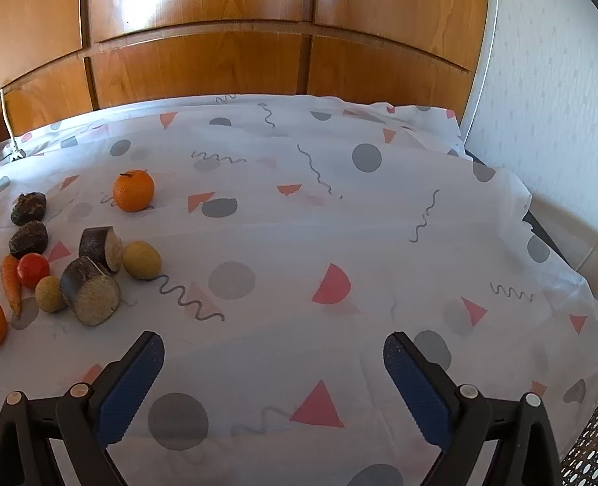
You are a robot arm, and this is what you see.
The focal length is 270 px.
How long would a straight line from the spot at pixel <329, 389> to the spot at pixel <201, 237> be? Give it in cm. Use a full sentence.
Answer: The distance separating the spot at pixel <329, 389> and the spot at pixel <201, 237> is roughly 13.7 centimetres.
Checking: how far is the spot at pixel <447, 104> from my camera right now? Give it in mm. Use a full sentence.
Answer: The depth of the spot at pixel <447, 104> is 467 millimetres.
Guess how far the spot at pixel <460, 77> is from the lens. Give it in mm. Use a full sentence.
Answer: In camera coordinates, the spot at pixel <460, 77> has a depth of 425 millimetres.
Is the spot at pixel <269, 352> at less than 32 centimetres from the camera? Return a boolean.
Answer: True
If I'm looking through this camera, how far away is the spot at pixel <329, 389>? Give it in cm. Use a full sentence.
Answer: Looking through the camera, the spot at pixel <329, 389> is about 12.2 centimetres away.
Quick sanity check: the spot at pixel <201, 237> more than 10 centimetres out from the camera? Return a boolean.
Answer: True
